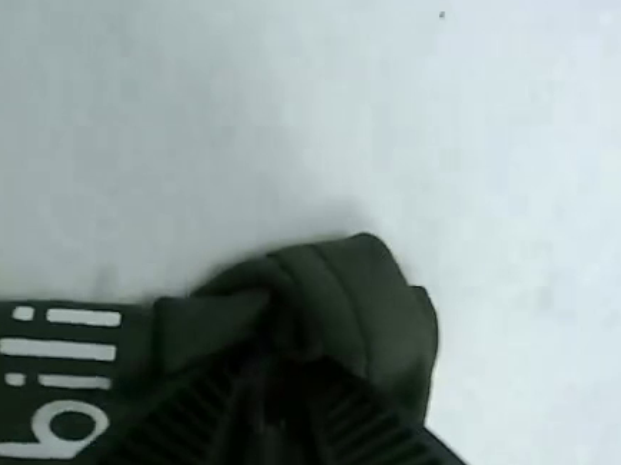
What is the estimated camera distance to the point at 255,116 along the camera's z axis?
11.7 centimetres

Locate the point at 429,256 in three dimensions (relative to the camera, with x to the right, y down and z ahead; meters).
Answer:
(0.023, 0.005, 0.125)

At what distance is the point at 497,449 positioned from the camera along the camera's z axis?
0.135 metres

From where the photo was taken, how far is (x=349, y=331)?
118 millimetres

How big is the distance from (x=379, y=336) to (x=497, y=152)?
4.1cm

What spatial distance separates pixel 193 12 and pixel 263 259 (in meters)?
0.045

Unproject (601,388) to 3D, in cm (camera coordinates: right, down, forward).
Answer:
(6.1, 3.3, 13.4)

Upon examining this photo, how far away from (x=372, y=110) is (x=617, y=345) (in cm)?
7.0

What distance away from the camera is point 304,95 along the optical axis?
0.117m

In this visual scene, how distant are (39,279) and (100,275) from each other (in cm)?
1.1

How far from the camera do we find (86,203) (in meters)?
0.118

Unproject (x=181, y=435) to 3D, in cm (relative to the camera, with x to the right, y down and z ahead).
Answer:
(-2.0, 3.1, 9.9)

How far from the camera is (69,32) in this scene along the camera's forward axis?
0.112m

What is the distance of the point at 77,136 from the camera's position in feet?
0.379

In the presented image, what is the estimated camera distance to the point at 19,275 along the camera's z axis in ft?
0.392

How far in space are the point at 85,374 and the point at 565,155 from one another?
0.324 ft

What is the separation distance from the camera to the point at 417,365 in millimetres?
122

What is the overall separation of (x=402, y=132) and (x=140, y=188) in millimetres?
49
